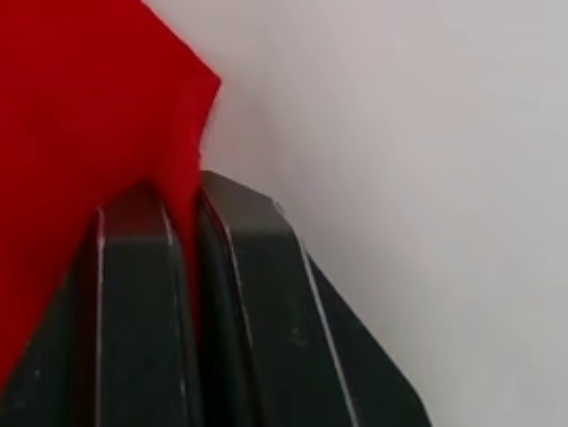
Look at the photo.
Q: Estimate the camera's range to point (419, 133).
A: approx. 10.8 centimeters
Q: Tell me the distance from the viewpoint to the cloth at (165, 120).
A: approx. 10.0 centimeters
Q: Work out how far point (423, 318) is from point (291, 276).
A: approx. 3.6 centimeters
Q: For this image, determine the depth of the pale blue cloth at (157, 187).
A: can't see any pale blue cloth
